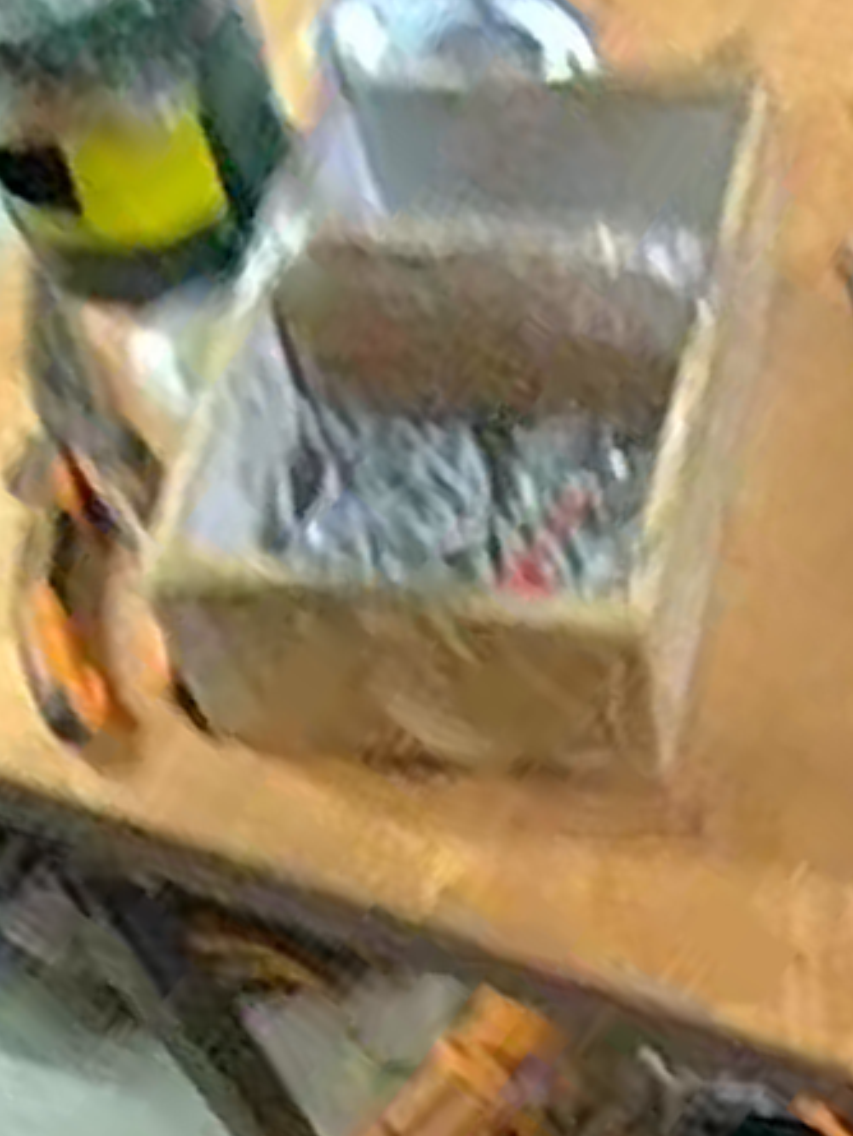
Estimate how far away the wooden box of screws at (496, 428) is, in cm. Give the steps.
Edge pixels: (456, 87), (456, 774)
True span ≈ 20.8 cm
Apparent span = 774 - 87 = 687 px
Focal length ≈ 2050 px
Depth = focal length × true span / apparent span = 2050 × 20.8 / 687 = 62.1 cm
